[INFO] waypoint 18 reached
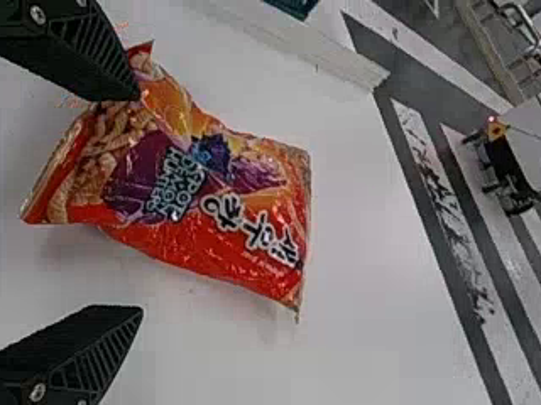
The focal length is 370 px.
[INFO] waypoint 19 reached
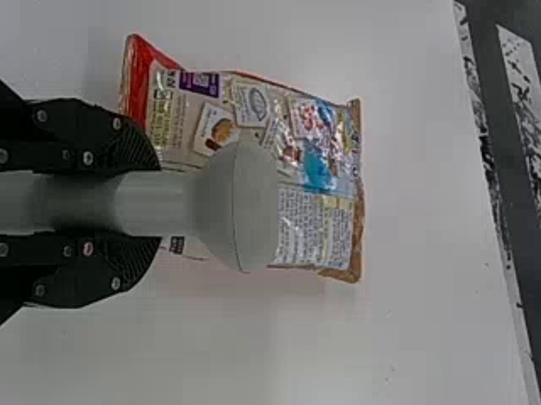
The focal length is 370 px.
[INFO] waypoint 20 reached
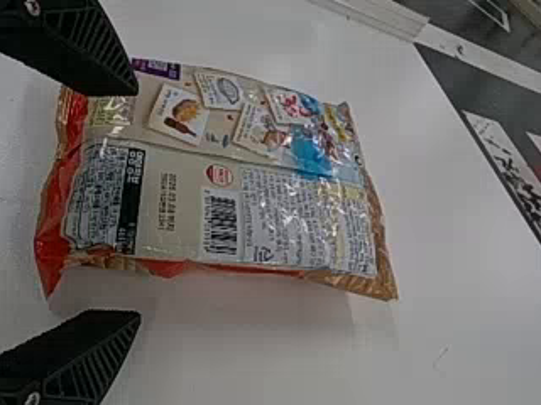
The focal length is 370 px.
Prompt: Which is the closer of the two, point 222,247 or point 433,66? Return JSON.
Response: {"value": "point 222,247"}

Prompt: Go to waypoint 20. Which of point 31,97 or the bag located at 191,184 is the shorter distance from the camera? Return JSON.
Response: {"value": "bag located at 191,184"}

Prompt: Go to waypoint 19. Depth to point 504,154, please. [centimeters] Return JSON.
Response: {"value_cm": 199.9}

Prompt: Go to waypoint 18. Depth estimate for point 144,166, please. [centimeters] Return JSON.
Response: {"value_cm": 24.1}

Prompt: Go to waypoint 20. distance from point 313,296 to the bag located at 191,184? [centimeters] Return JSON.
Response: {"value_cm": 11.2}

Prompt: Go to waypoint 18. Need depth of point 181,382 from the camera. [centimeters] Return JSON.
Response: {"value_cm": 24.8}

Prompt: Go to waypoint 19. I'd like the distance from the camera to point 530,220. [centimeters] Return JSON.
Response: {"value_cm": 195.5}

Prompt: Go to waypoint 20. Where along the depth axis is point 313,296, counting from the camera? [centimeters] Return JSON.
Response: {"value_cm": 24.4}

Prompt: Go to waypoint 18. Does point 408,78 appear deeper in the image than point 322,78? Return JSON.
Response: {"value": true}

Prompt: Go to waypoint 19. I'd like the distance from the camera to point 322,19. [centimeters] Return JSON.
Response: {"value_cm": 43.5}

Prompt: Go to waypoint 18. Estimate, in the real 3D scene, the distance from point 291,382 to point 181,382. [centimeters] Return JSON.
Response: {"value_cm": 9.5}

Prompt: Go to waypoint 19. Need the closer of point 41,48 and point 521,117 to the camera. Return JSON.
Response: {"value": "point 41,48"}

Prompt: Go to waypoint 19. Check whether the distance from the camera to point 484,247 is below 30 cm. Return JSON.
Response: {"value": false}

